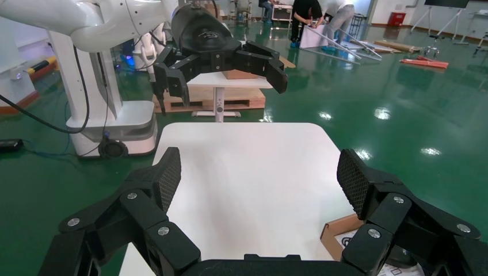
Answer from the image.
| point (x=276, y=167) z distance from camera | 0.73 m |
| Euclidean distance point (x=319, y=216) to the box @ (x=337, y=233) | 0.08 m |
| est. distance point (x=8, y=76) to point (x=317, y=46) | 4.18 m |
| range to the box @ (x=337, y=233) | 0.51 m |
